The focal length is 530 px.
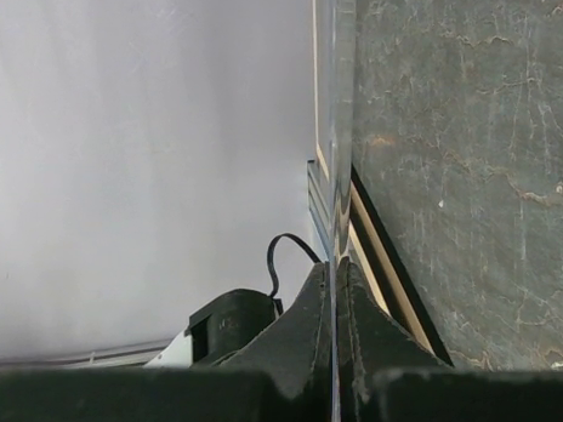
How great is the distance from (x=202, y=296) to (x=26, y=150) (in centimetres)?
31.5

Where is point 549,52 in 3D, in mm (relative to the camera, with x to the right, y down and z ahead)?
(86, -51, 160)

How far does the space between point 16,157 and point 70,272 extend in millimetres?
180

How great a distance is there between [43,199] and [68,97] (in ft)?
0.485

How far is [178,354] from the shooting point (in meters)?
0.480

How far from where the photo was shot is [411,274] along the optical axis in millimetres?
331

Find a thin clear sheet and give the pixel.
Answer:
[334, 103]

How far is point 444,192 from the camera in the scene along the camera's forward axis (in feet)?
0.855

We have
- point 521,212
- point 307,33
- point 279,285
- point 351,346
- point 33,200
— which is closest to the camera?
point 351,346

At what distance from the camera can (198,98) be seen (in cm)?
68.1

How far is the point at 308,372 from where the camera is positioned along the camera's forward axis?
0.072 metres

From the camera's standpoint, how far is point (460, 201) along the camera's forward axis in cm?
24.4

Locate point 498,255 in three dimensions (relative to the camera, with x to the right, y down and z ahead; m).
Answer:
(0.091, 0.019, 0.210)

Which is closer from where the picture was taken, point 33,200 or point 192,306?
point 33,200

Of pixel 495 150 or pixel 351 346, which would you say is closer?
pixel 351 346

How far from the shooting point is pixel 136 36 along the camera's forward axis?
64.2 centimetres

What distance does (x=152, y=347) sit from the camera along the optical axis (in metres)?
0.854

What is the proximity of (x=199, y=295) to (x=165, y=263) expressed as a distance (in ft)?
0.248
